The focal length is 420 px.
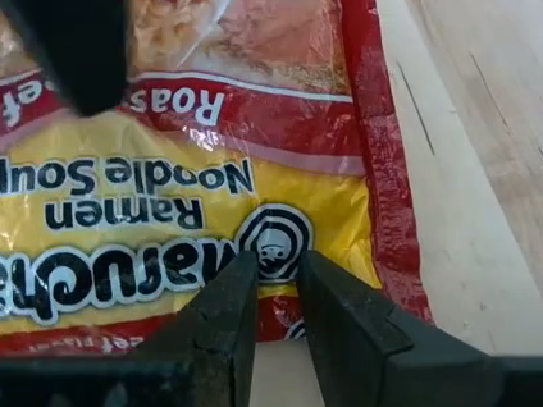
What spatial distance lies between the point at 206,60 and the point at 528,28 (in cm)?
9.4

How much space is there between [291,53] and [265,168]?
3.3 cm

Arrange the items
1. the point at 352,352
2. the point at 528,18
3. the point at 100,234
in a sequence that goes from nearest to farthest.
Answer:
the point at 352,352 → the point at 100,234 → the point at 528,18

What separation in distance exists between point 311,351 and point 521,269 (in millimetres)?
53

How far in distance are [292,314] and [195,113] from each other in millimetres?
54

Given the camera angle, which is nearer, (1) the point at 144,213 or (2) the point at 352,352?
(2) the point at 352,352

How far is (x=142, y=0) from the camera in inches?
4.35

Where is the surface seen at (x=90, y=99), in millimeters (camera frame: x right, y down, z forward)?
(-41, -24, 91)

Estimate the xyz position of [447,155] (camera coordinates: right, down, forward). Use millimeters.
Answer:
(46, -13, 111)

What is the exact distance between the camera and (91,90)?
8.9cm

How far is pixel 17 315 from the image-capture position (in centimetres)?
8.8

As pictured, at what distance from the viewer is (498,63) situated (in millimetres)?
120

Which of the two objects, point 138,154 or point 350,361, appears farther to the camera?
point 138,154

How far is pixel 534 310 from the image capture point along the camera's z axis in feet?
0.319

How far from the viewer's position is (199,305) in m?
0.073

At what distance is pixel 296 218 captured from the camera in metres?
0.099

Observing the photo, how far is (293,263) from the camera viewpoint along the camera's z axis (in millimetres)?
100

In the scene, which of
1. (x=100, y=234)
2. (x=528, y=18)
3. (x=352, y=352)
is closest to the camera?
(x=352, y=352)

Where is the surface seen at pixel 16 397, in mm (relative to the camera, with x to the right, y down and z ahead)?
(-22, 17, 35)

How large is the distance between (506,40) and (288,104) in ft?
0.226

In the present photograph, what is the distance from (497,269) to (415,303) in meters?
0.021

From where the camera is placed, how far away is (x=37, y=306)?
0.088m
